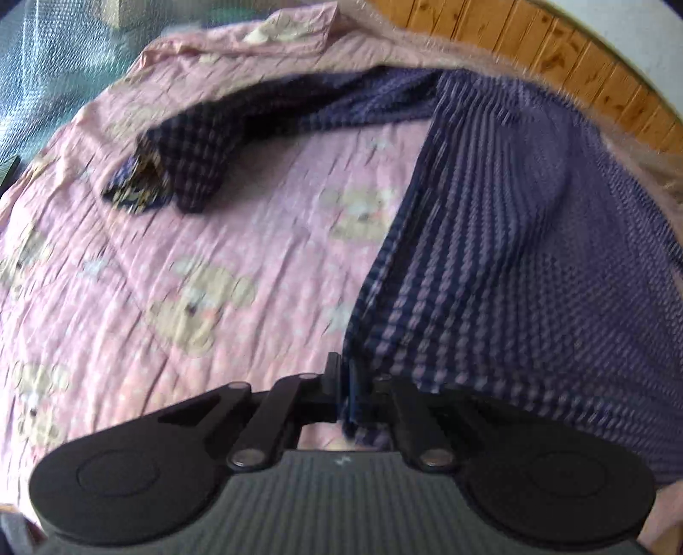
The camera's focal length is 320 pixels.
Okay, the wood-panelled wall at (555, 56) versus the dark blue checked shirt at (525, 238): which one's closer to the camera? dark blue checked shirt
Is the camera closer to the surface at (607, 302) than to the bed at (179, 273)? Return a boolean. False
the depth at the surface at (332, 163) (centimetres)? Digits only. 27.0
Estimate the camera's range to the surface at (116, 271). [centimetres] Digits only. 19.6
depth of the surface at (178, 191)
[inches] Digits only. 7.6
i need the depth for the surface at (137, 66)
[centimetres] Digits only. 34.2
